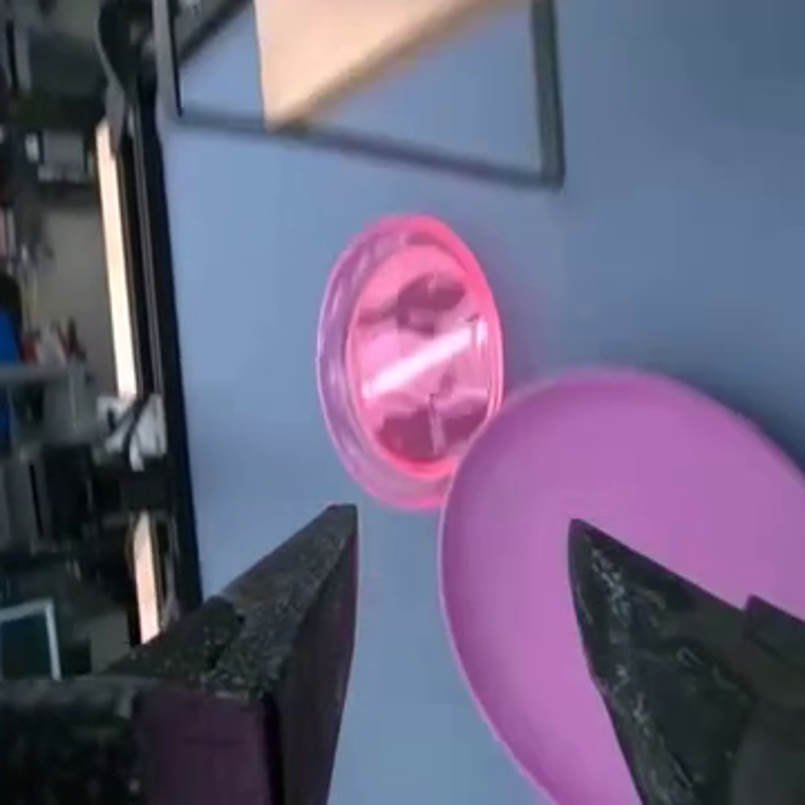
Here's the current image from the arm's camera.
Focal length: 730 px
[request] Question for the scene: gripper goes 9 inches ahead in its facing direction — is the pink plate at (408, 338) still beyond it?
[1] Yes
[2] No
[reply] 1
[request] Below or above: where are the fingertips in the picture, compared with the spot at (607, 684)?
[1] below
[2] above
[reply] 2
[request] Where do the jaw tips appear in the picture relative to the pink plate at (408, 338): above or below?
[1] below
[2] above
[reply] 1
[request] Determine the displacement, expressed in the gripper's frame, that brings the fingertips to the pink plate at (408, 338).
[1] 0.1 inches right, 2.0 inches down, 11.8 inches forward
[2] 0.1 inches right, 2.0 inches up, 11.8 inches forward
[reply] 1
